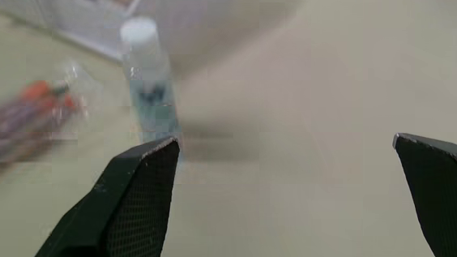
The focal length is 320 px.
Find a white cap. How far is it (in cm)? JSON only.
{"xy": [139, 36], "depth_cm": 18.7}
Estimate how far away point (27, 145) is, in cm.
25.4
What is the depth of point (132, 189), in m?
0.07
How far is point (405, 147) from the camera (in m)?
0.10
